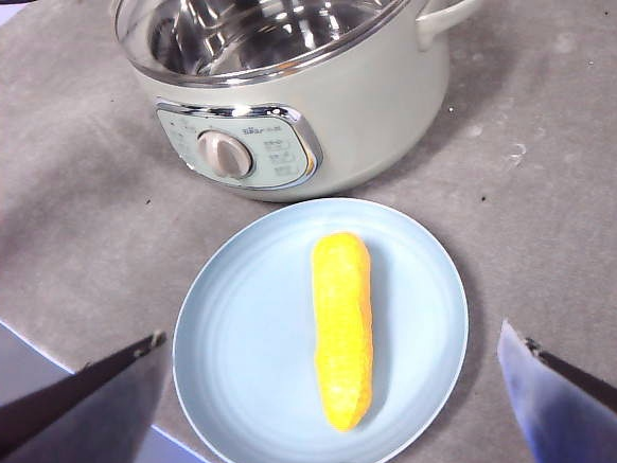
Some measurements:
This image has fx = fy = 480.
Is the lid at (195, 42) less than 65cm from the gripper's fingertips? yes
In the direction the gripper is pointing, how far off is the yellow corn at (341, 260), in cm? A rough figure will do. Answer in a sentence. The approach-axis offset between the TCP and the yellow corn at (341, 260) is 18cm.
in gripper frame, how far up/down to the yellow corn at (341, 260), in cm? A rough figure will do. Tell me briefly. Move the gripper 5cm down.
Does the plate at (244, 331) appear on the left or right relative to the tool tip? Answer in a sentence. The side of the gripper that the plate at (244, 331) is on is the left.
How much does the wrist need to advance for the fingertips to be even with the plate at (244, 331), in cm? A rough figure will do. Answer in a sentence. The forward offset of the plate at (244, 331) from the gripper's fingertips along the tool axis is 19cm.
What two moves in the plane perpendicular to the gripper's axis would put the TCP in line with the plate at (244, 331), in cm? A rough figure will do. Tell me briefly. Go 7cm left and 11cm down.
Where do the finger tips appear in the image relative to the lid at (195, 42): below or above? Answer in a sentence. The finger tips appear below the lid at (195, 42) in the image.
